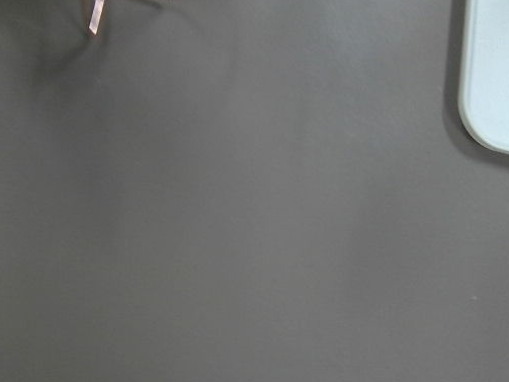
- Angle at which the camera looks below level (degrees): 71
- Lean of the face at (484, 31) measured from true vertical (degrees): 90
